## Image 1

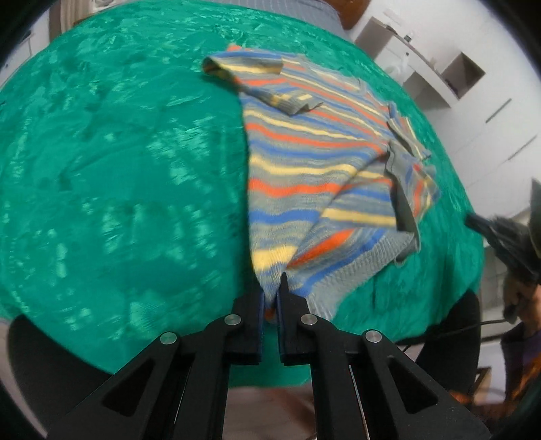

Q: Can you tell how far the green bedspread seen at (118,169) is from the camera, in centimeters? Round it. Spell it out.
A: Fourteen centimetres.
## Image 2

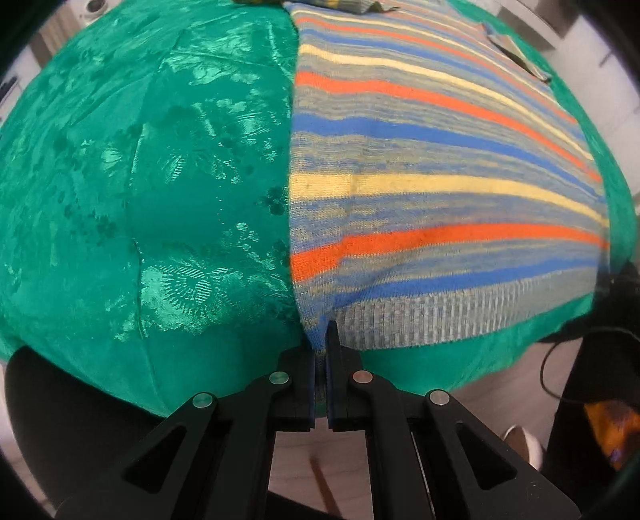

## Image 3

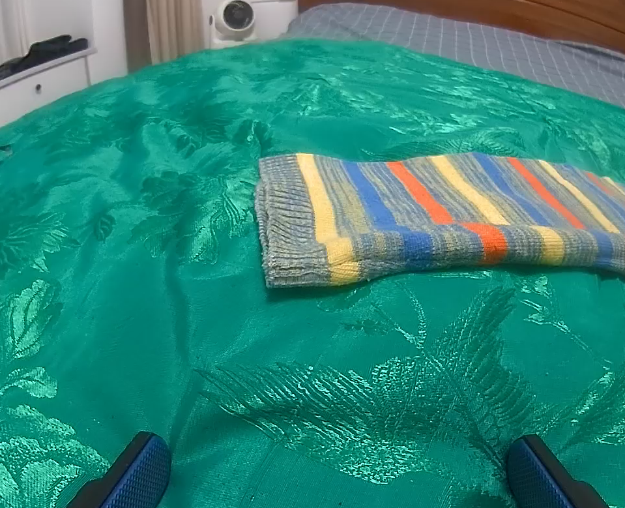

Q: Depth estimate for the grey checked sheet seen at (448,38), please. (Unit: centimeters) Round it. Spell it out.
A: One hundred thirteen centimetres.
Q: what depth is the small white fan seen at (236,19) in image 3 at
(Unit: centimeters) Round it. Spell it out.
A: One hundred seventy-two centimetres.
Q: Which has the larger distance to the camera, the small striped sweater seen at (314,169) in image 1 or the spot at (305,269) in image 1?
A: The small striped sweater seen at (314,169) in image 1.
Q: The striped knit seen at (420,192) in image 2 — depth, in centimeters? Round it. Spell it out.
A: Ten centimetres.
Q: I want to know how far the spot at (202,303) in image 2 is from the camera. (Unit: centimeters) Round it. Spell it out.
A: Nine centimetres.
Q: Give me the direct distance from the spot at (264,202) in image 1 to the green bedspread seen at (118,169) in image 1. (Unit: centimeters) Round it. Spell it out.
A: Thirteen centimetres.
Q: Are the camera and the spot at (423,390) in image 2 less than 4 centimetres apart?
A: No.
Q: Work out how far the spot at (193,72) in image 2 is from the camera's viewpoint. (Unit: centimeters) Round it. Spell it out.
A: Ten centimetres.
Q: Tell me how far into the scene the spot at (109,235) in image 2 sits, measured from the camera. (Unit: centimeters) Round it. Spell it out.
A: Eight centimetres.
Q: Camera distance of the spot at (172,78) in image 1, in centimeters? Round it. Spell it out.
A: Twenty centimetres.
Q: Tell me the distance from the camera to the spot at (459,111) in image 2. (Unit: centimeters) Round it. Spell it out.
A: Eleven centimetres.
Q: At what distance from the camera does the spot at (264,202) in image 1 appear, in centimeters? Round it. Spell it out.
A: Fifteen centimetres.
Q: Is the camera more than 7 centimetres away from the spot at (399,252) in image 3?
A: Yes.
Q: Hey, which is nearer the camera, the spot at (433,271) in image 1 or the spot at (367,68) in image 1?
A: The spot at (433,271) in image 1.
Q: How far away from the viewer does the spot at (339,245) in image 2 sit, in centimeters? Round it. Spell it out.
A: Ten centimetres.
